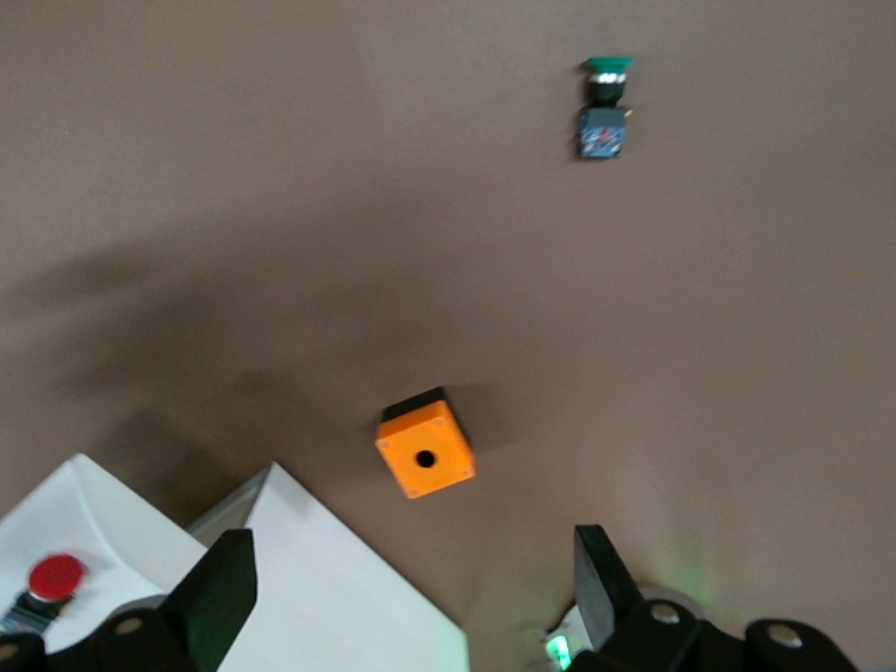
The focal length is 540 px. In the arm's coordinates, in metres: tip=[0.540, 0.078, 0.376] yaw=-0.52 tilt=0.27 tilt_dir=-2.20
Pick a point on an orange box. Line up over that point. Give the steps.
Orange box: at (422, 441)
Where the gripper would land: (446, 248)
Error right in the picture: about -0.025 m
Error up in the picture: about -0.176 m
Picture right, in the arm's axes = (cos(yaw), sin(yaw)) = (cos(-0.52), sin(-0.52)) = (0.868, -0.497)
Picture up, in the arm's axes = (-sin(yaw), cos(yaw)) = (0.497, 0.868)
Move = error right * picture right + error up * picture up = -0.025 * (0.868, -0.497) + (-0.176) * (0.497, 0.868) = (-0.109, -0.140) m
New position = tip + move = (0.540, 0.078) + (-0.109, -0.140) = (0.431, -0.062) m
Distance to move = sqrt((-0.109)^2 + (-0.140)^2) = 0.177 m
Already lined up (within 0.02 m)? 0.177 >= 0.02, so no
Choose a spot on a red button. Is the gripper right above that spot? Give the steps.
Red button: at (53, 580)
Where the gripper would land: (446, 248)
Error right in the picture: about -0.325 m
Error up in the picture: about -0.232 m
Picture right, in the arm's axes = (cos(yaw), sin(yaw)) = (cos(-0.52), sin(-0.52)) = (0.868, -0.497)
Picture up, in the arm's axes = (-sin(yaw), cos(yaw)) = (0.497, 0.868)
Move = error right * picture right + error up * picture up = -0.325 * (0.868, -0.497) + (-0.232) * (0.497, 0.868) = (-0.397, -0.040) m
New position = tip + move = (0.540, 0.078) + (-0.397, -0.040) = (0.143, 0.038) m
Distance to move = sqrt((-0.397)^2 + (-0.040)^2) = 0.399 m
Lined up (within 0.02 m)? 0.399 >= 0.02, so no
